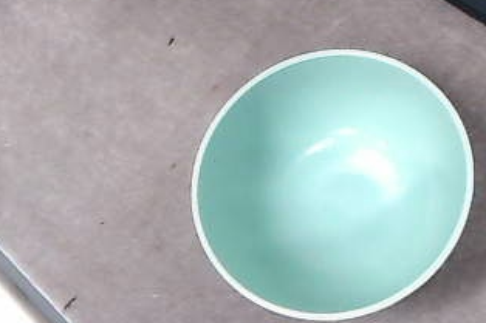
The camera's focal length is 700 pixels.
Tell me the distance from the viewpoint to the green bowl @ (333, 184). 34 centimetres
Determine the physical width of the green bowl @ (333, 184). 12 centimetres
